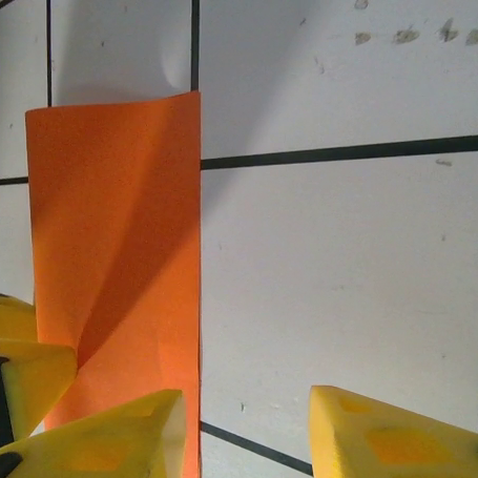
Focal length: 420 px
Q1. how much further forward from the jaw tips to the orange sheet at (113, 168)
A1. around 0.108 m

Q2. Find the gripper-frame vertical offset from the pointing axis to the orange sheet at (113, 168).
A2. 0.027 m up

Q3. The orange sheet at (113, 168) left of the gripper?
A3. yes

